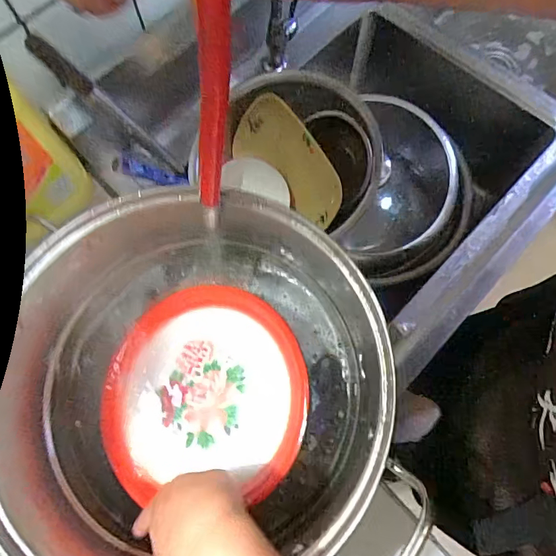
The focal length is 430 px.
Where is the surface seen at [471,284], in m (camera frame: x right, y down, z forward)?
(0.277, 0.009, 0.613)

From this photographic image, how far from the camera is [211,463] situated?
1.474 ft

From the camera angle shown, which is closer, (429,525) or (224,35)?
(224,35)

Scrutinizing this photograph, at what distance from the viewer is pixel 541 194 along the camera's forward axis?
64.0cm

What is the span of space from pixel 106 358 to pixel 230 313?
0.514 ft

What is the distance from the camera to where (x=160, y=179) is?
61.4cm

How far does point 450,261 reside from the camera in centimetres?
61.7

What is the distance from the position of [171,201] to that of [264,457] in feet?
0.888

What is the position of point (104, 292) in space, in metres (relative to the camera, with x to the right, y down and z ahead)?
(-0.208, 0.018, 0.510)

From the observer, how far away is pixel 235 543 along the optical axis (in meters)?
0.282

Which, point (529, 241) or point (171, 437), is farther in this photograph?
point (529, 241)

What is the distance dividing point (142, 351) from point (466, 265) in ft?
1.501

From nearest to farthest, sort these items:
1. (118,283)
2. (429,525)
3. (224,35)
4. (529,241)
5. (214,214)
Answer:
(224,35)
(429,525)
(214,214)
(118,283)
(529,241)

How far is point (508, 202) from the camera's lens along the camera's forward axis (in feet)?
2.108

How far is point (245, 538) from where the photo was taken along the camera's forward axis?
0.938 feet

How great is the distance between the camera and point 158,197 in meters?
0.413

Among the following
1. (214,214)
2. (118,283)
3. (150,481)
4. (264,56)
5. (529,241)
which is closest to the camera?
(214,214)

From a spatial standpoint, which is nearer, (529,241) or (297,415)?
(297,415)

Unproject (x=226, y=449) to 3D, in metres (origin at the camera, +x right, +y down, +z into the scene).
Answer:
(-0.054, 0.181, 0.451)

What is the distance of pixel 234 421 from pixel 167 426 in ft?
0.264

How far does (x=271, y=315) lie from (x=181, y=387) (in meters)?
0.136

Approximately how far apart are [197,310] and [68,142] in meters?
0.301

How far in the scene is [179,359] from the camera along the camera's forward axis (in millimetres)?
501
